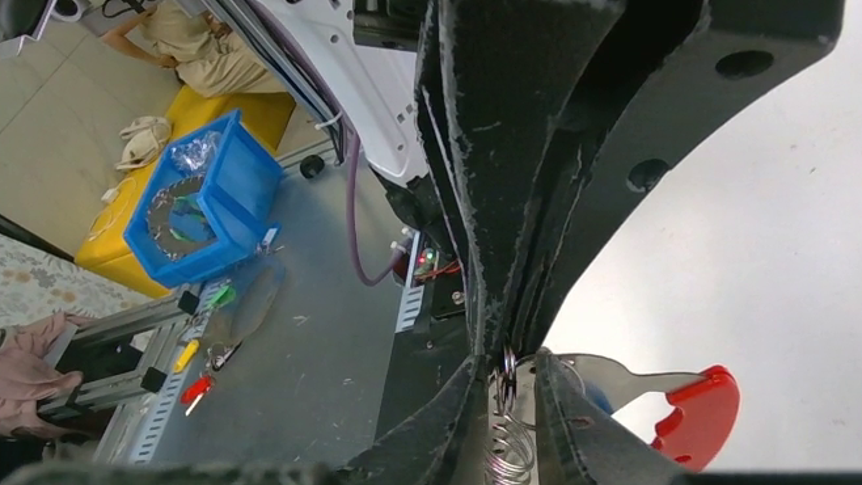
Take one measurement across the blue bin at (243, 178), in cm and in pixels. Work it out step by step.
True size ≈ 24.2 cm
Opposite edges: (133, 251), (273, 158)
Apparent size = sqrt((273 - 133)^2 + (251 - 158)^2) = 168 px
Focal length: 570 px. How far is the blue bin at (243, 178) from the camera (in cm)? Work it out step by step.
Distance from the camera = focal length * true size / apparent size = 570 * 24.2 / 168 = 82.1 cm
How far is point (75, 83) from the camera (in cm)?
244.7
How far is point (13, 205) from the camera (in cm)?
220.3
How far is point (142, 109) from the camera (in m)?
2.685
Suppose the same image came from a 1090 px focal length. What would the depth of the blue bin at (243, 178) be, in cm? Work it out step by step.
Distance from the camera = focal length * true size / apparent size = 1090 * 24.2 / 168 = 157.0 cm
